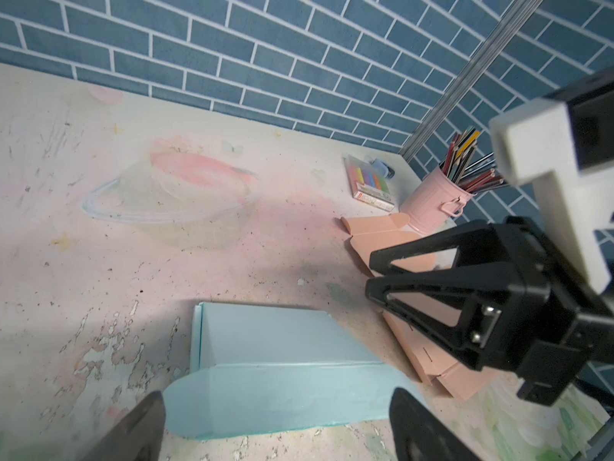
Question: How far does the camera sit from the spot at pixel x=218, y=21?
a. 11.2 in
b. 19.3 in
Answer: b

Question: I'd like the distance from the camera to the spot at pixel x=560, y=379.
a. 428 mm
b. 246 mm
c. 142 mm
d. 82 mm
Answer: c

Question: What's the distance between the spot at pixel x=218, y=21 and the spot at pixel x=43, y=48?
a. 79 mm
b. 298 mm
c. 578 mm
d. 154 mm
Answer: b

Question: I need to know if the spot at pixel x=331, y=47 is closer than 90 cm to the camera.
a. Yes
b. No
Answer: a

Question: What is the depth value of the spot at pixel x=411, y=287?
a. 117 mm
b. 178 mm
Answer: b

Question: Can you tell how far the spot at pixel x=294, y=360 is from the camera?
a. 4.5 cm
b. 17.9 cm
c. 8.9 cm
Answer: b

